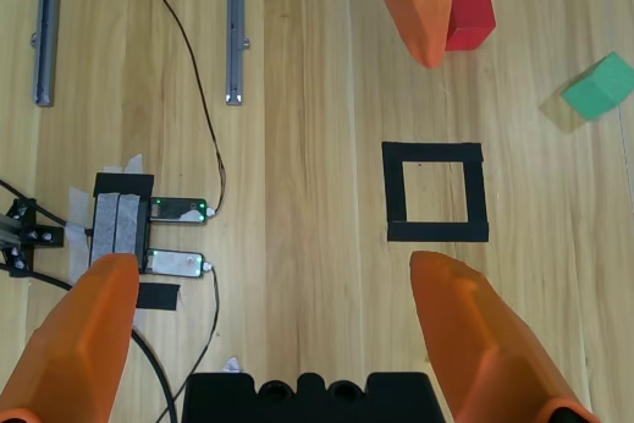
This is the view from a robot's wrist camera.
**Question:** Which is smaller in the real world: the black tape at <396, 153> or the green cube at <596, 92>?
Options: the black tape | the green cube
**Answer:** the green cube

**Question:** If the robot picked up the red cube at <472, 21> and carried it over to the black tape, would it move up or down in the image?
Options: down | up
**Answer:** down

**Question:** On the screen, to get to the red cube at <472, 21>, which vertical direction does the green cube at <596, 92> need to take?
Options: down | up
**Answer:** up

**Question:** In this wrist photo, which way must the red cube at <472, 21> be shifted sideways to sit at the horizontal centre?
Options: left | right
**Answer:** left

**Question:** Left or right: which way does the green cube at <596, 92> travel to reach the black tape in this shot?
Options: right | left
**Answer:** left

